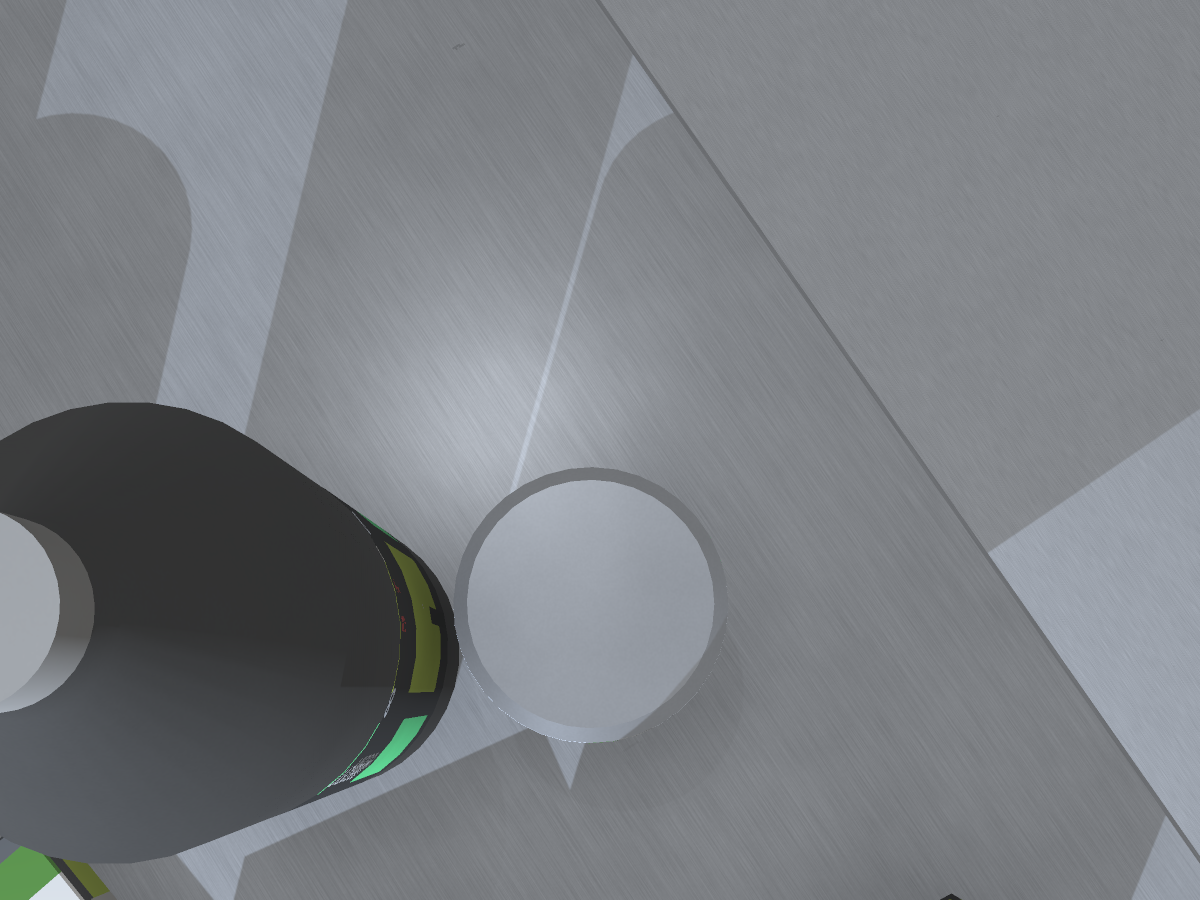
**The can @ (x=590, y=605) is how far from the camera? A rough figure will do.**
43 centimeters

**Point (x=886, y=241) is how far from the camera? A rough figure will do.**
153 centimeters

**Point (x=220, y=754) is how far from the camera? A rough figure will do.**
29 centimeters

**Point (x=411, y=706) is how far from the camera? A rough figure will do.**
43 centimeters

**Point (x=1047, y=185) is how far from the camera? A rough figure will do.**
154 centimeters

**Point (x=634, y=597) is how far from the camera? A rough figure will do.**
43 centimeters

**Find the real distance, not the image one, between point (x=656, y=615) and the can @ (x=590, y=605). A rough figure will do.**
2 centimeters

